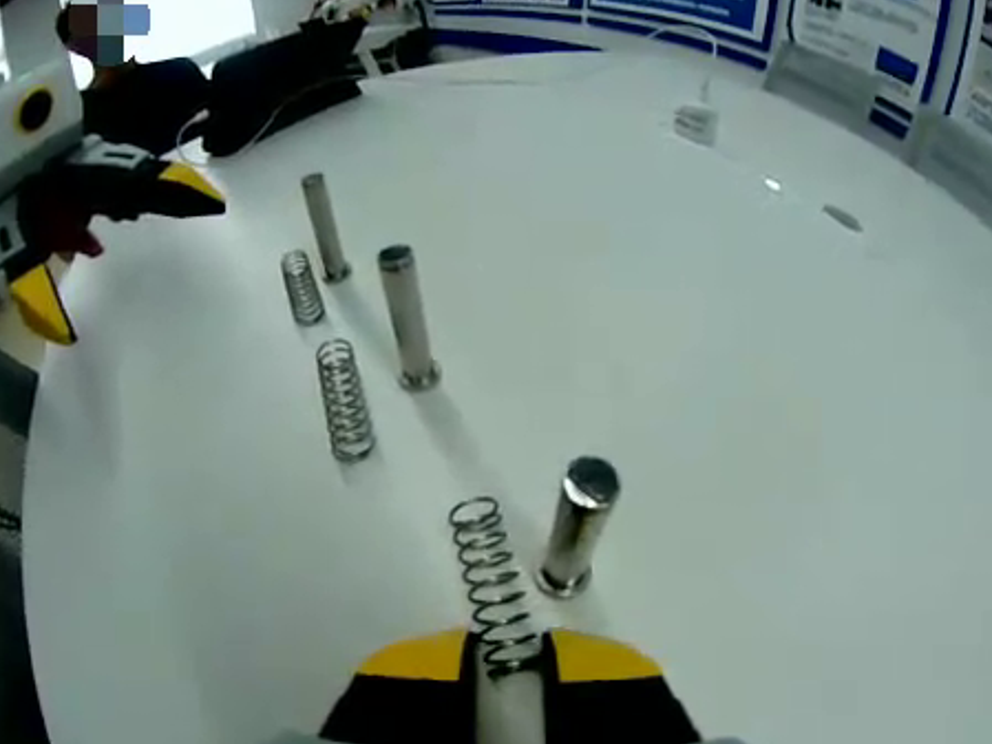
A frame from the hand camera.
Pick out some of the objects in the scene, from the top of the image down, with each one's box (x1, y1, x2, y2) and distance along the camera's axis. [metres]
- gray chair: [764, 42, 877, 132], 1.117 m
- white power adapter: [674, 77, 718, 148], 0.353 m
- silver metal pin: [300, 172, 351, 285], 0.190 m
- silver metal pin: [378, 245, 442, 391], 0.134 m
- silver metal pin: [537, 457, 621, 598], 0.087 m

